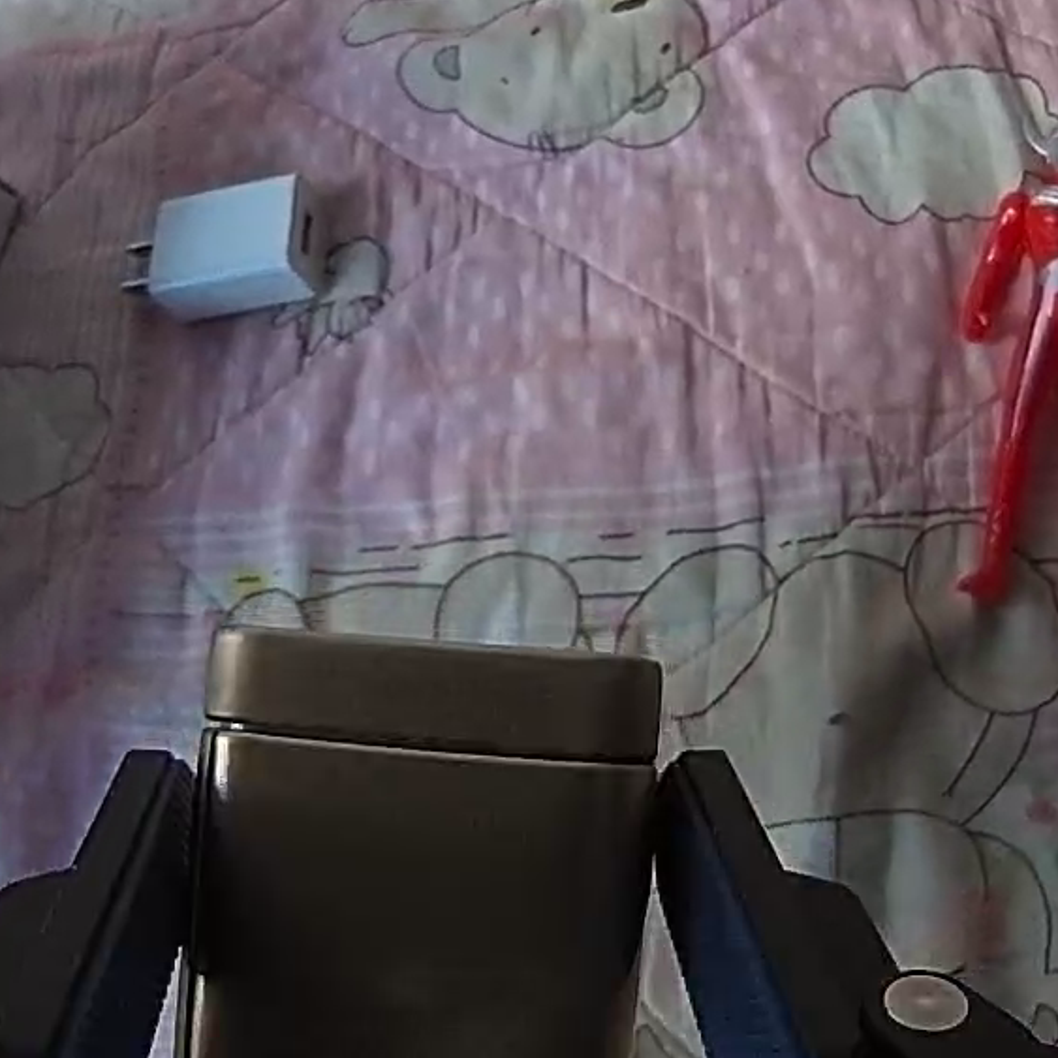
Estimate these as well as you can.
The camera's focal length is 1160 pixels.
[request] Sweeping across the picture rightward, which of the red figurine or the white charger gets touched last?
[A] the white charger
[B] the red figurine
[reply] B
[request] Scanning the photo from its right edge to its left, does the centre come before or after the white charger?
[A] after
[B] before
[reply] B
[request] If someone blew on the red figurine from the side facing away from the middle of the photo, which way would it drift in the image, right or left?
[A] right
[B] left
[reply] B
